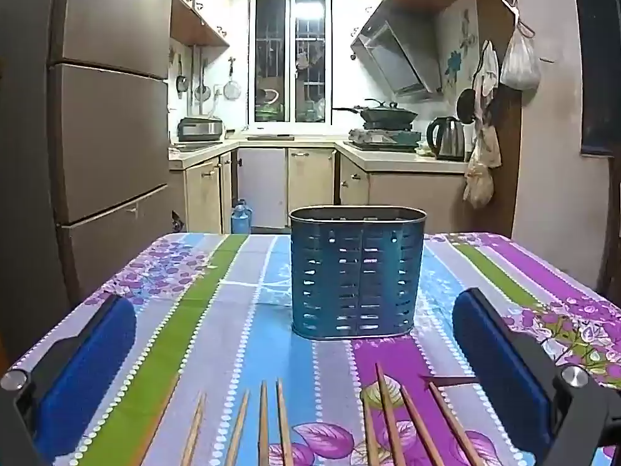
**Question:** 30 cm wide hole, the blue slotted holder at <356, 258> pass or not
Options: Yes | No
**Answer:** Yes

**Question:** Let me know the depth of the blue slotted holder at <356, 258>.
Options: 16 cm | 25 cm | 40 cm
**Answer:** 40 cm

**Question:** Compute the depth of the light wooden chopstick at <238, 425> in camera coordinates.
Options: 28 cm | 19 cm
**Answer:** 28 cm

